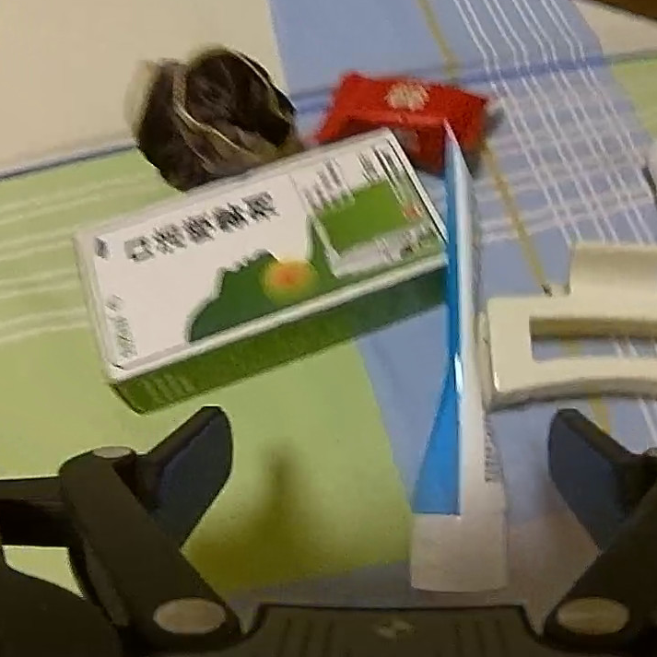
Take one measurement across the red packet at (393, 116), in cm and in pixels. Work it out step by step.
Real span ~ 6.0 cm
Edges: (331, 100), (481, 139)
Apparent span = sqrt((481 - 331)**2 + (139 - 100)**2) = 155 px
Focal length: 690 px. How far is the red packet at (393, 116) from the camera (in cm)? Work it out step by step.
Distance = focal length * real span / apparent span = 690 * 6.0 / 155 = 26.7 cm
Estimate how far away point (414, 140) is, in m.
0.248
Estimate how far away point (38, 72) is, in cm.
27.5
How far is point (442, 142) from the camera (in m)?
0.246
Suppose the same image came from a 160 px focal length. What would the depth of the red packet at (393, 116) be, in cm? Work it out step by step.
Distance = focal length * real span / apparent span = 160 * 6.0 / 155 = 6.2 cm
